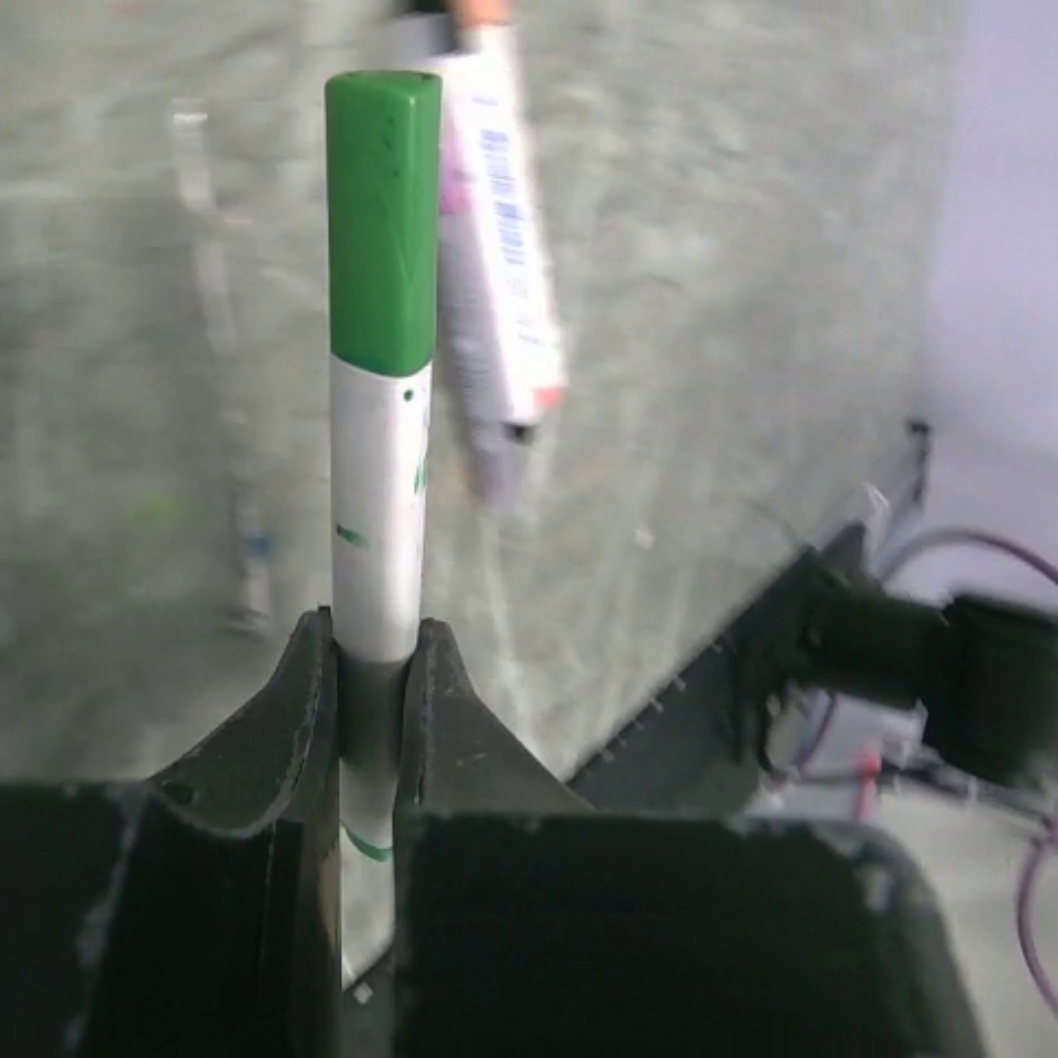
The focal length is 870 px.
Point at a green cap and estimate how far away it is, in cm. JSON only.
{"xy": [380, 115], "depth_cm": 8.3}
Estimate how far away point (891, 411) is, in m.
0.578
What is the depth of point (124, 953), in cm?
3.8
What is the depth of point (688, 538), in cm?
35.1
